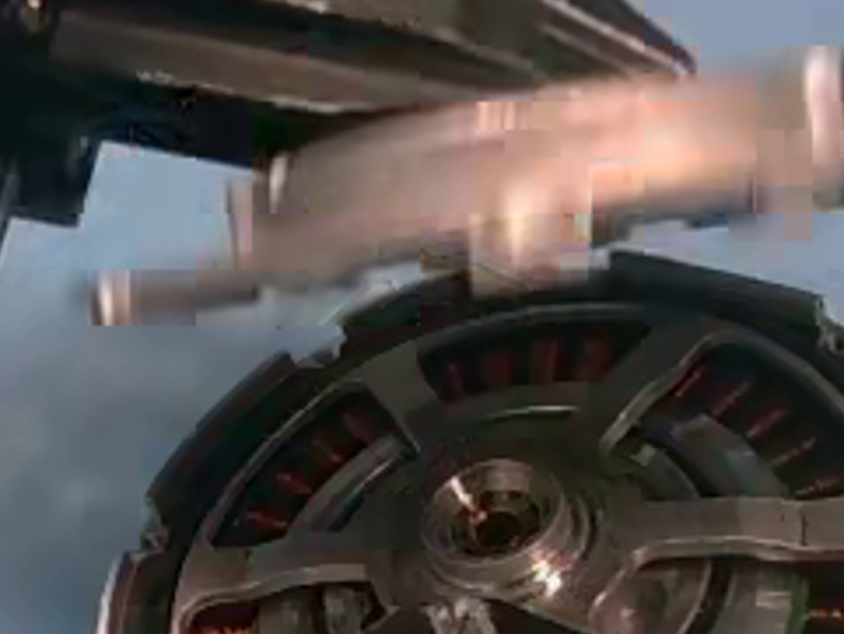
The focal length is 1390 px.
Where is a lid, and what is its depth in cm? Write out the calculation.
Position in the image: (590, 180)
Endpoints: (582, 83), (606, 239)
Size in pixels = √((606 − 582)² + (239 − 83)²) = 158 px
Real size ≈ 1.5 cm
Depth = focal length × real size ÷ size in pixels = 1390 × 1.5 ÷ 158 = 13.2 cm
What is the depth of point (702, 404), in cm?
15.9
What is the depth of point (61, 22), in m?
0.143
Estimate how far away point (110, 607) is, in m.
0.164
